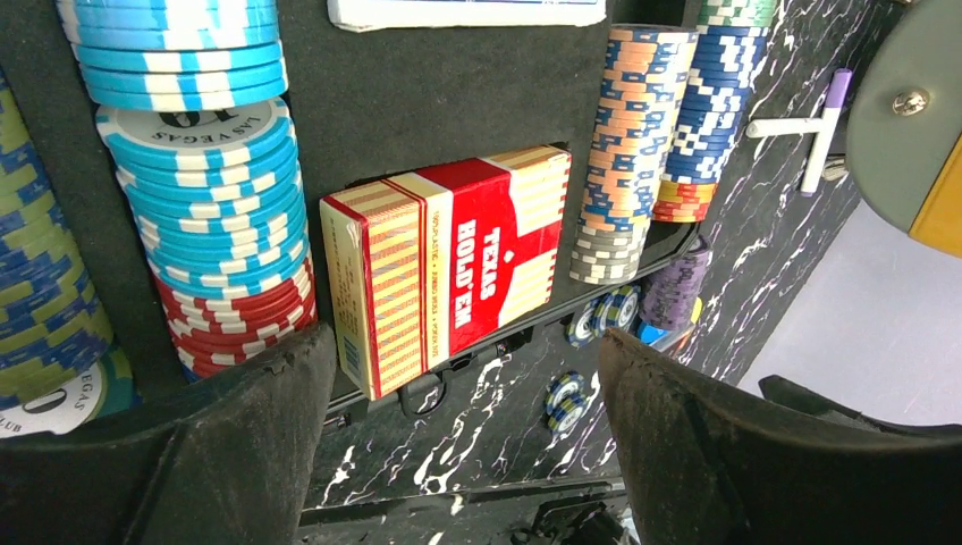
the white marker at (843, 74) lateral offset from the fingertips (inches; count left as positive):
-12.4
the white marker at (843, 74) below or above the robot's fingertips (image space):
above
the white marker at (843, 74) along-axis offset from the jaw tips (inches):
12.2
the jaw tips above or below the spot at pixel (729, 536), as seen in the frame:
above
